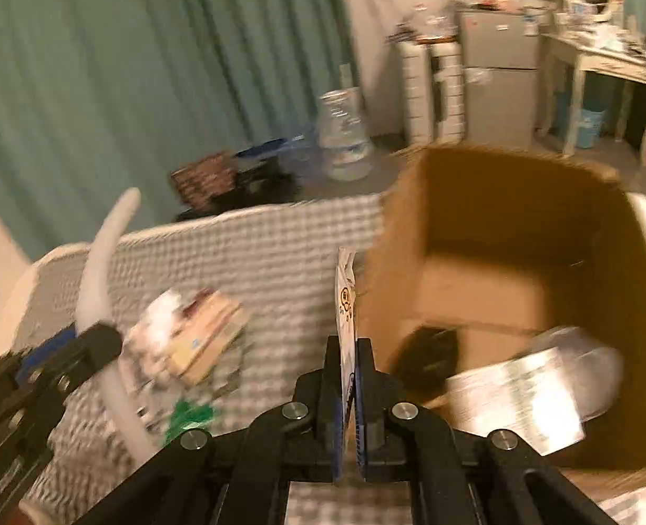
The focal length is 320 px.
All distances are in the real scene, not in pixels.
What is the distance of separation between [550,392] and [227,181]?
1728 millimetres

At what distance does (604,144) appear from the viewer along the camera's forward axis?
1.370 meters

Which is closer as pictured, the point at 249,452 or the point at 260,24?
the point at 249,452

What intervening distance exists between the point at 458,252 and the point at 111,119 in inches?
52.80

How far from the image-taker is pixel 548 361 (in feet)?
0.573

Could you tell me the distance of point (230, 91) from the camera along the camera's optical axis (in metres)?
1.789

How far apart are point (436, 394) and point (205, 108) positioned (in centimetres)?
195.8

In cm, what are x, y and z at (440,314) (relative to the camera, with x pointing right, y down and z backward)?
(12.0, 5.4, -31.7)

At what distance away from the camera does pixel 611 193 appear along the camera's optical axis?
0.703 feet

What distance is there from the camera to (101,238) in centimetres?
11.8

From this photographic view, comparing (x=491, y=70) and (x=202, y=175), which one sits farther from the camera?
(x=202, y=175)

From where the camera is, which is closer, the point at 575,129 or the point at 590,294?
the point at 590,294

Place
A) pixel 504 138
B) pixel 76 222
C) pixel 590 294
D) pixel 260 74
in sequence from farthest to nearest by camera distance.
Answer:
pixel 260 74, pixel 504 138, pixel 76 222, pixel 590 294

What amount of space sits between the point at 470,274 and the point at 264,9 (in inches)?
74.42

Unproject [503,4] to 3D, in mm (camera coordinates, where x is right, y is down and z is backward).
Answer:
(839, -1254, -1014)

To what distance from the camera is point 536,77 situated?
1.133 metres

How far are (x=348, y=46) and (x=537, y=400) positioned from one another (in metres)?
1.894

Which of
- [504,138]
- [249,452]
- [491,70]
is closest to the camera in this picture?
[249,452]

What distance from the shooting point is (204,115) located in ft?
5.610

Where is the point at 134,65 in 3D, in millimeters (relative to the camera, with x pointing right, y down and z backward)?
(-883, -891, -1104)

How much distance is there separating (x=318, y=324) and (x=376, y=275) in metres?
0.165

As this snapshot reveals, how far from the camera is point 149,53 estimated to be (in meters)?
1.181

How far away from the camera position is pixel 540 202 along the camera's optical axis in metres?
0.270
